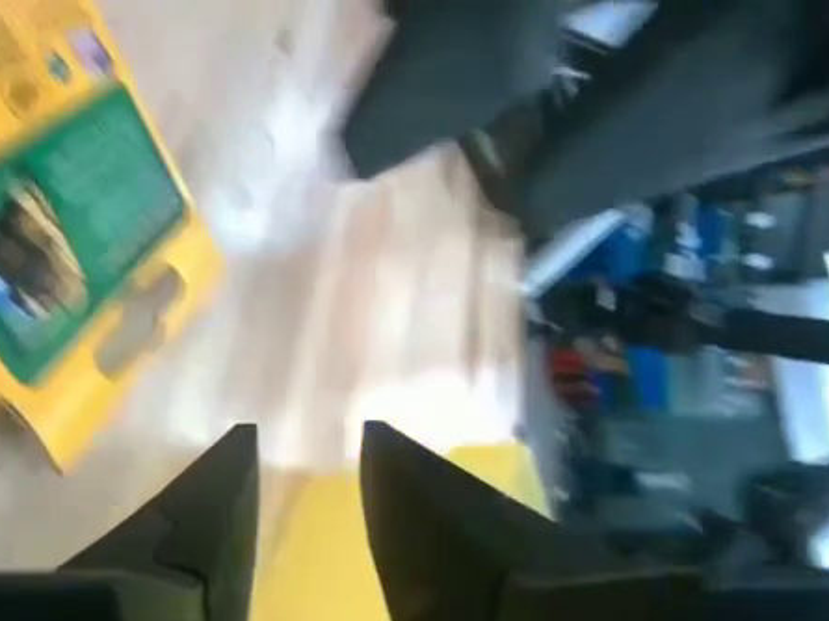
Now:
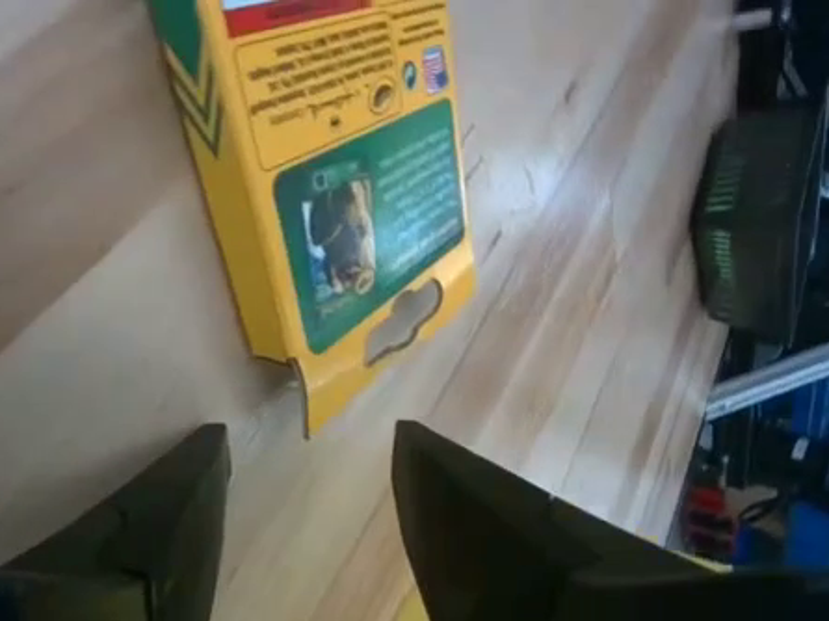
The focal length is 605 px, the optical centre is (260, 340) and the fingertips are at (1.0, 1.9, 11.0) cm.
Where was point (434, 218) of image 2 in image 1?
[143, 204]
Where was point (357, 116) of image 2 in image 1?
out of view
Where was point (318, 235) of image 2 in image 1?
out of view
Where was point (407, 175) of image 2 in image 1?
[89, 167]
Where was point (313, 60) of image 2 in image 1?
out of view
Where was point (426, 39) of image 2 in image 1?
[66, 24]
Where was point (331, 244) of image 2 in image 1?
[10, 266]
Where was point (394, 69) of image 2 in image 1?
[31, 63]
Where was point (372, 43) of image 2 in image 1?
out of view
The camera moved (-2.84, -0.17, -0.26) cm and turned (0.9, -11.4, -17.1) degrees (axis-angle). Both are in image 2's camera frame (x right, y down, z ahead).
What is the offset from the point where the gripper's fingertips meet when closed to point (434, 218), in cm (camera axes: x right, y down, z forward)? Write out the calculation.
Match in image 1: (143, 204)
Lens distortion: small
Corrected for the turn = (143, 204) rotated by (-0.9, 11.4, 17.1) degrees = (306, 205)
Disparity in x = 306 - 434 = -128 px
Pixels from centre = 306 - 260 = 46 px
Depth = (focal length * move right - pixels from centre * move ahead) / disparity = (605 * (-2.84) - 46 * (-0.26)) / (-128) = (-1718.2 - (-11.96)) / (-128) = -1706.24 / (-128) = 13.3 cm
Right of the camera = (x - centre x) * depth / focal length = (434 - 260) * 13.3 / 605 = 3.8 cm
Down from the camera = (y - centre y) * depth / focal length = (218 - 340) * 13.3 / 605 = -2.7 cm
Offset = (right, down, depth) - fingertips = (3.8, -2.7, 13.3) - (1.0, 1.9, 11.0) = (2.8, -4.6, 2.3) cm
If I closed now, would that point be between the fingertips? no
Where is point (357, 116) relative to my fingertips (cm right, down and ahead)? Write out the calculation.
Match in image 1: out of view, so can't triangulate
Depth by eye ≈ 10.5 cm
Right of the camera = (x - centre x) * depth / focal length = (357 - 260) * 10.5 / 605 = 1.7 cm
Down from the camera = (y - centre y) * depth / focal length = (116 - 340) * 10.5 / 605 = -3.9 cm
Offset = (right, down, depth) - fingertips = (1.7, -3.9, 10.5) - (1.0, 1.9, 11.0) = (0.7, -5.8, -0.5) cm
If I closed now, would that point be between the fingertips? no
